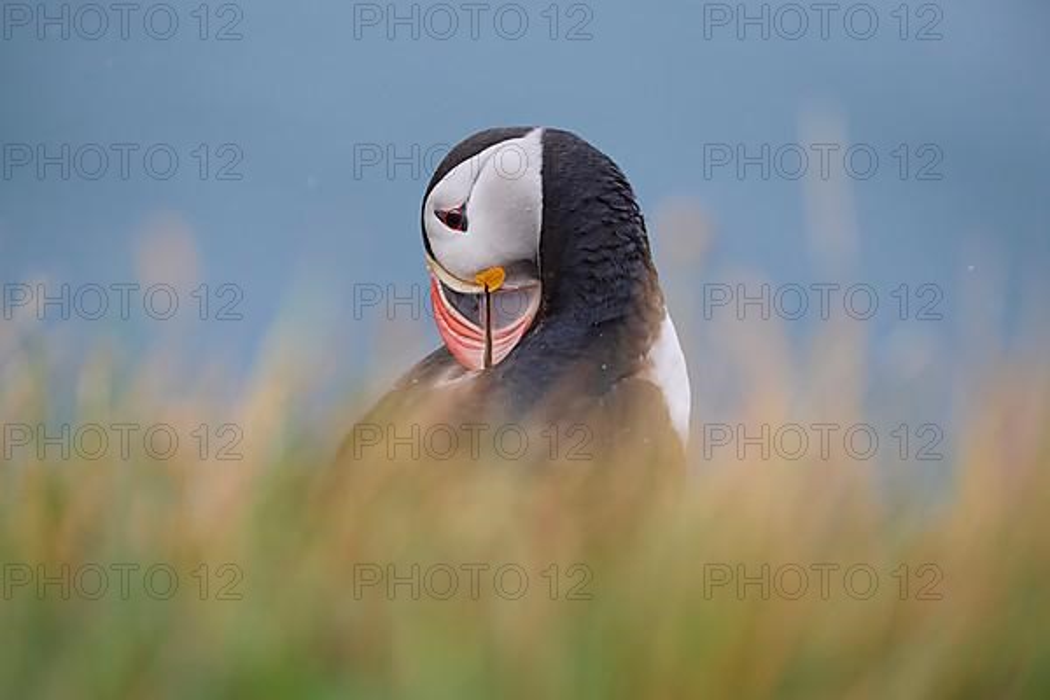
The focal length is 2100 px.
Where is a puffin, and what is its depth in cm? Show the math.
Pixel: (538, 312)
Edge pixels: (517, 130), (555, 459)
Span in pixels = √((555 − 517)² + (459 − 130)²) = 331 px
Physical span ≈ 11.0 cm
Depth = focal length × physical span / span in pixels = 2100 × 11.0 / 331 = 69.8 cm
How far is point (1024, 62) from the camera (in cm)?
70.7
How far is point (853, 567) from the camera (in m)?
0.46
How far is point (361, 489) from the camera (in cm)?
44.9
